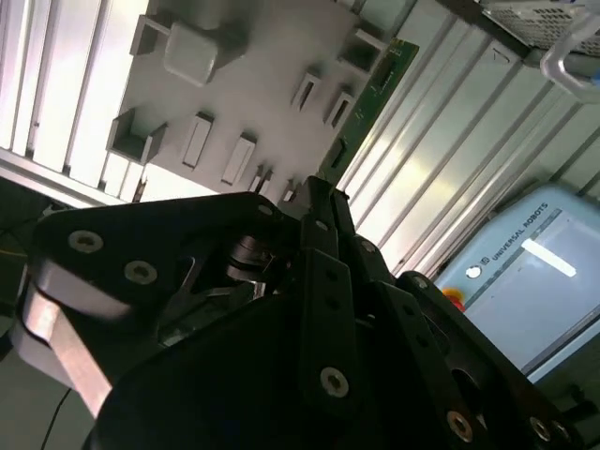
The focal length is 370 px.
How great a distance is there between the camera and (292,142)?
38.1 centimetres

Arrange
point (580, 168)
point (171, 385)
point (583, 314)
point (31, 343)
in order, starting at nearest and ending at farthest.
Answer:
point (171, 385) < point (31, 343) < point (580, 168) < point (583, 314)

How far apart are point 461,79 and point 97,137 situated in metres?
0.374

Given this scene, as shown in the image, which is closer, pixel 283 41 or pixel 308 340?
pixel 308 340

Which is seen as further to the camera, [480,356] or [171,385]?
[480,356]

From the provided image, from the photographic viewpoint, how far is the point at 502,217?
1.289 ft

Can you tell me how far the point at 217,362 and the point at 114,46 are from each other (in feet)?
1.216

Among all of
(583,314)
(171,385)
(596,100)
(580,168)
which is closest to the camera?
(171,385)

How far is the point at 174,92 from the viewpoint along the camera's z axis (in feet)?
1.173

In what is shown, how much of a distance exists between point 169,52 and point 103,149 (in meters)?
0.226

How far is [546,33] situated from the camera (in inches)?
10.98

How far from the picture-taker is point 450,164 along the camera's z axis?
397 millimetres

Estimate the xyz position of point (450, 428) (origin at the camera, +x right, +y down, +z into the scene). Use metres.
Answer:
(0.026, 0.036, 0.064)

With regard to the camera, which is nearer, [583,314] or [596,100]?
[596,100]

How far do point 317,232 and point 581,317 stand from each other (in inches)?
20.01

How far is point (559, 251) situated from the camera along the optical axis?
41.4 centimetres

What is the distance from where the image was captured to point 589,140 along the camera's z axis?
0.380 meters

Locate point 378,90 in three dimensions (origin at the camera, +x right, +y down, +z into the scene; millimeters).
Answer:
(35, -58, 163)

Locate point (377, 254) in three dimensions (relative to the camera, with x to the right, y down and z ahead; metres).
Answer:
(0.028, 0.011, 0.131)

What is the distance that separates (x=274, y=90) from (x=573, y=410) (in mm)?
2350

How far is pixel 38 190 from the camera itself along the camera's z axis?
1.376 feet

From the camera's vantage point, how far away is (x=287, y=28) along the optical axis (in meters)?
0.330

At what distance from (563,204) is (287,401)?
425 mm
